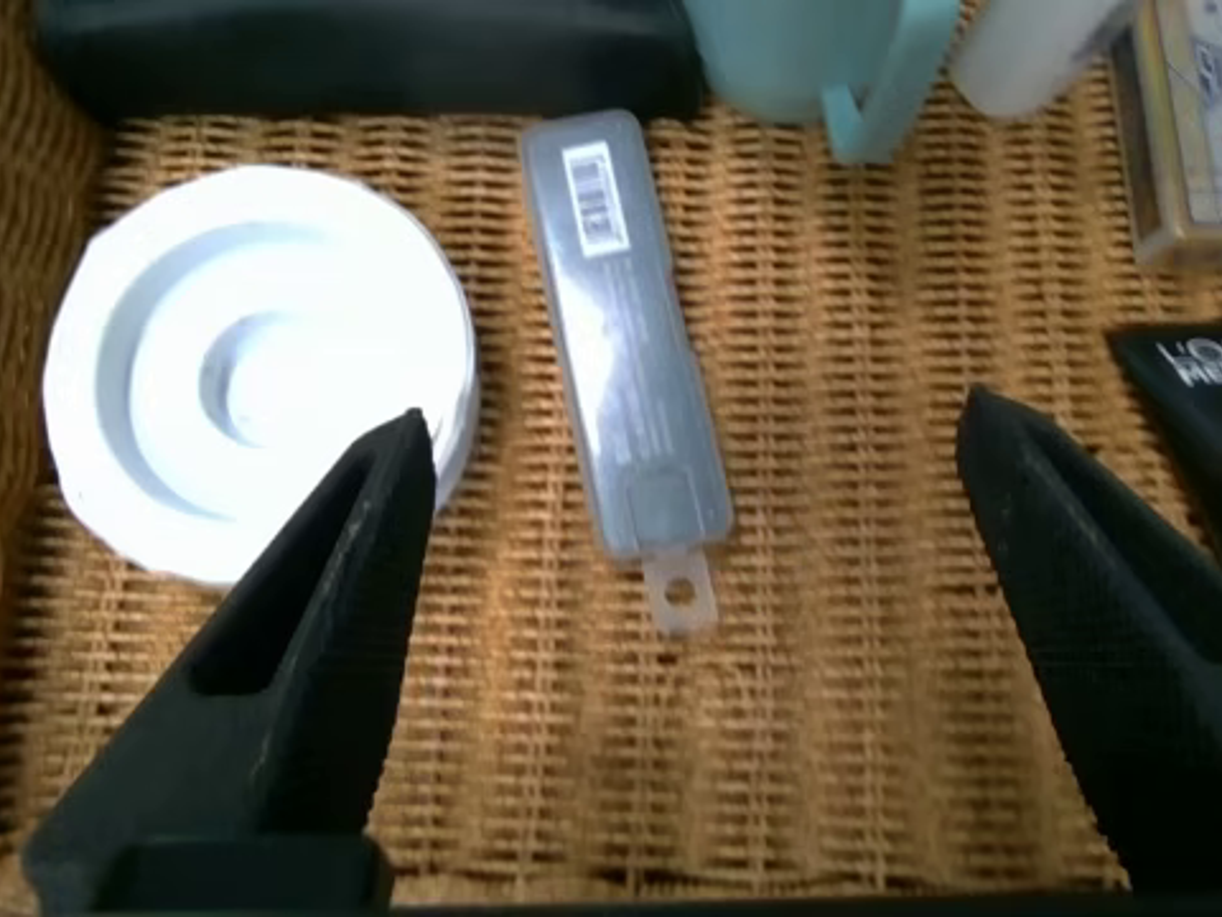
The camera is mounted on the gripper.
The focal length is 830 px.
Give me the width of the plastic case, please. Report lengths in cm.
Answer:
3.6 centimeters
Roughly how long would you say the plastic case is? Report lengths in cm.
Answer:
14.5 centimeters
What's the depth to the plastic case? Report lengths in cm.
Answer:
21.7 centimeters
